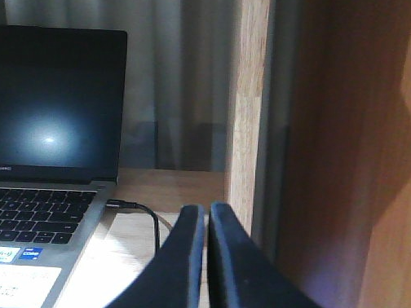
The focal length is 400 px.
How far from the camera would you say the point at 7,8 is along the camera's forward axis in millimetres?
652

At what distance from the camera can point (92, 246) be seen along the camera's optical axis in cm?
43.9

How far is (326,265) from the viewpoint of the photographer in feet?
1.916

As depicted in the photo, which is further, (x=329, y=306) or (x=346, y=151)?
(x=329, y=306)

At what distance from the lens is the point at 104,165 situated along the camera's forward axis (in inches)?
21.85

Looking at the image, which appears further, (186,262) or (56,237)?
(56,237)

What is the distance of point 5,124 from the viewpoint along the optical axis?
552 mm

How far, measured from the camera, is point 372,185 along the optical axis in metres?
0.437

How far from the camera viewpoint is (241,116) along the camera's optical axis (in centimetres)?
28.0

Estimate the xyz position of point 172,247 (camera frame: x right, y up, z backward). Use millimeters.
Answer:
(-7, -21, -91)

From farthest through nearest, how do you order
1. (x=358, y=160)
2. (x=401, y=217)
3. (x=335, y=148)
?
(x=335, y=148)
(x=358, y=160)
(x=401, y=217)

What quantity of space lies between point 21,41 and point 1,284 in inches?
13.48

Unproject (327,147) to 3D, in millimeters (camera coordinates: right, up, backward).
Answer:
(173, 9, -573)

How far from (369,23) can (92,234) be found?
38.8 cm

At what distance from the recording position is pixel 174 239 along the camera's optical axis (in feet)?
0.311

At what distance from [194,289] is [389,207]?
1.241 feet

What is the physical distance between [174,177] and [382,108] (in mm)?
314
